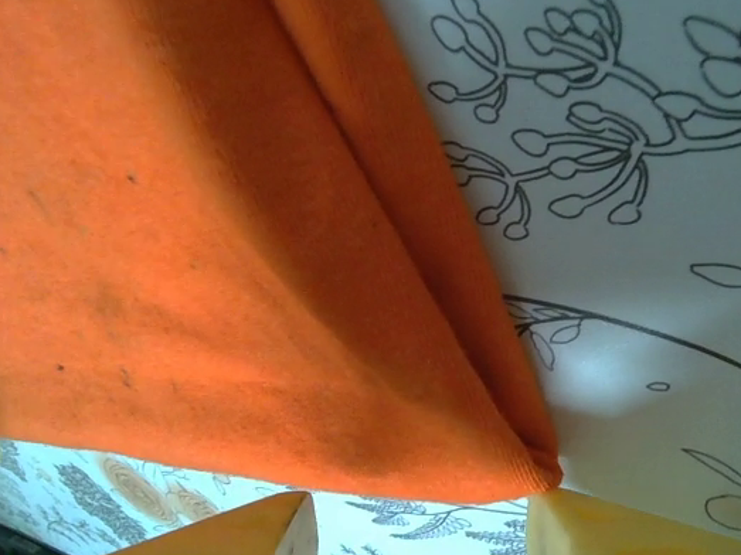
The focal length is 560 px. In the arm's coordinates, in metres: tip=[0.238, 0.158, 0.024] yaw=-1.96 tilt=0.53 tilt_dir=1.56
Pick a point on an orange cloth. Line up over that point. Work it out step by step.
Orange cloth: pixel (223, 268)
Going straight down, the gripper lands at: (438, 486)
Offset right in the picture ≈ -0.041 m
Offset up in the picture ≈ 0.034 m
Picture right, in the arm's axes = (cos(yaw), sin(yaw)) = (cos(-1.96), sin(-1.96)) = (-0.379, -0.925)
Picture up, in the arm's axes = (-sin(yaw), cos(yaw)) = (0.925, -0.379)
Move = offset right × picture right + offset up × picture up = -0.041 × (-0.379, -0.925) + 0.034 × (0.925, -0.379) = (0.047, 0.025) m
Goal = tip + move = (0.238, 0.158) + (0.047, 0.025) = (0.285, 0.183) m
Length of the move = √(0.047² + 0.025²) = 0.053 m
Lined up before the move (within 0.02 m)? 0.053 ≥ 0.02, so no
